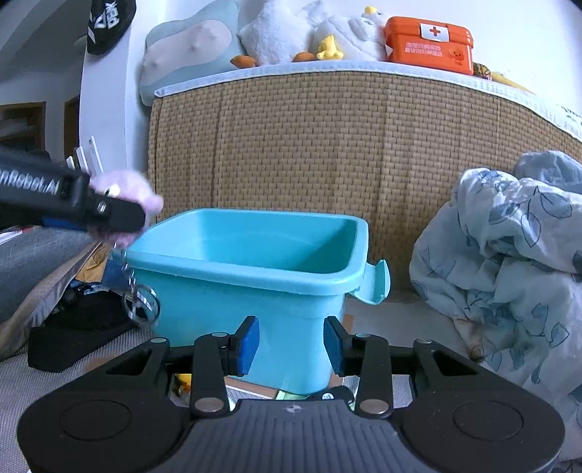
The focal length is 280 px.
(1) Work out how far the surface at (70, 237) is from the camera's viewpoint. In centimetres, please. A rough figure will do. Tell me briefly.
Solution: Maybe 39 centimetres.
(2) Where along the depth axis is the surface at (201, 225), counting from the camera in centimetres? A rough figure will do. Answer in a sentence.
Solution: The depth is 40 centimetres.
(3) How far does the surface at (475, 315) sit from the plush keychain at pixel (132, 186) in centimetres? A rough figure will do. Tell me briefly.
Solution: About 40 centimetres apart.
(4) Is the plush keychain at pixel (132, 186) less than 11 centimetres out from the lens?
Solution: no
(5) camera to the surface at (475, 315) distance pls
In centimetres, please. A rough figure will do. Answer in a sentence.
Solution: That's 30 centimetres.
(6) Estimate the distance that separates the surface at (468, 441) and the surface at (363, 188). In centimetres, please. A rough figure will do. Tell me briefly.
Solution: Approximately 50 centimetres.
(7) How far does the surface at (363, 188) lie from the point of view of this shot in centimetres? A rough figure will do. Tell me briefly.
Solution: Depth: 51 centimetres.
